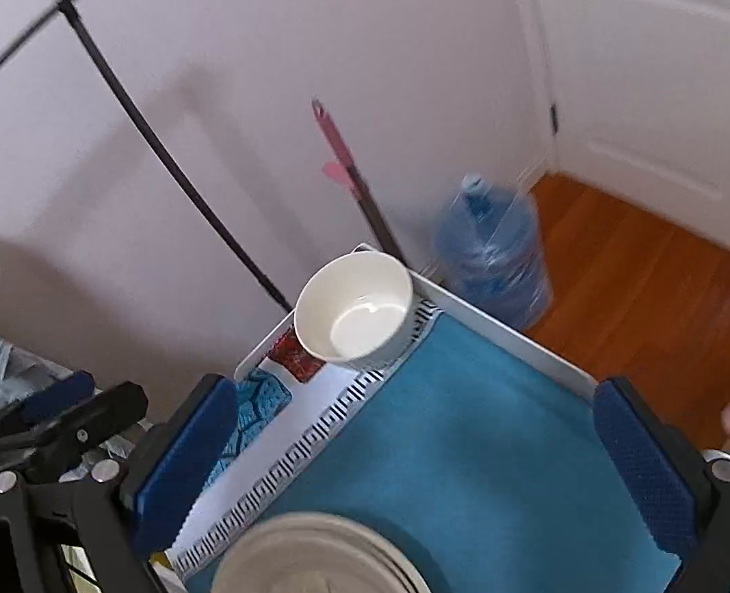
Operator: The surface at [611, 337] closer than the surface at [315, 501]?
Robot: No.
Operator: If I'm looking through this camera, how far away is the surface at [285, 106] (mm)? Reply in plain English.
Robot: From where the picture was taken, the surface at [285, 106] is about 661mm away.
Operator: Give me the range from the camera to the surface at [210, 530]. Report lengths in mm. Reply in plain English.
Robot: The depth at the surface at [210, 530] is 292mm.
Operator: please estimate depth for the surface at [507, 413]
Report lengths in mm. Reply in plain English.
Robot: The estimated depth of the surface at [507, 413] from the camera is 270mm.
